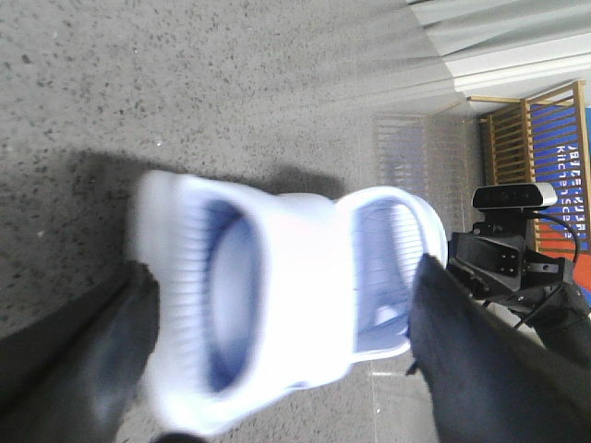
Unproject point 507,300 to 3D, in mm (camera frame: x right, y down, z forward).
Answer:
(208, 98, 450)

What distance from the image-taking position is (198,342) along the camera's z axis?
0.175m

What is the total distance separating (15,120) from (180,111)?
83mm

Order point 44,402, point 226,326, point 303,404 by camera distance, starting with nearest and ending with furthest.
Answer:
point 44,402 → point 226,326 → point 303,404

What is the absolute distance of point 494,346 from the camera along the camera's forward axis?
0.080 meters

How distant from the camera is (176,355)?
0.166 meters

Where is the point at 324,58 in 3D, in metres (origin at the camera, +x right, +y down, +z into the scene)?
(0.025, -0.125, 0.397)

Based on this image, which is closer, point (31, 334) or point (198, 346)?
point (31, 334)

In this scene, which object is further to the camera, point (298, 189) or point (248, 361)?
point (298, 189)

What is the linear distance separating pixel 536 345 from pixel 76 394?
76 mm

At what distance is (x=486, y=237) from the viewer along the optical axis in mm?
388

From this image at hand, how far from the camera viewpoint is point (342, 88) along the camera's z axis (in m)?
0.431

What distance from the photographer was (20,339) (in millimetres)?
72

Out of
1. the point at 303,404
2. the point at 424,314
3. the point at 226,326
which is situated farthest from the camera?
the point at 303,404

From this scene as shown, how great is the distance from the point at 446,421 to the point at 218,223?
0.123m

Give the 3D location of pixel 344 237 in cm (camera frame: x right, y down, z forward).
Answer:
(2.5, 1.9, 23.5)

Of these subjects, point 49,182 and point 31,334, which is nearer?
point 31,334

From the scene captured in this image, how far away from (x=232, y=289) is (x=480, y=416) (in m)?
0.123

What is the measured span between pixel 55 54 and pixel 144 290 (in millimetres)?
114

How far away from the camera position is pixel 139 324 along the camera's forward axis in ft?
0.319

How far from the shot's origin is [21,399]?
6.0 centimetres

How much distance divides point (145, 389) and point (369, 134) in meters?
0.372

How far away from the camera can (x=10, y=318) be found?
14.6 cm
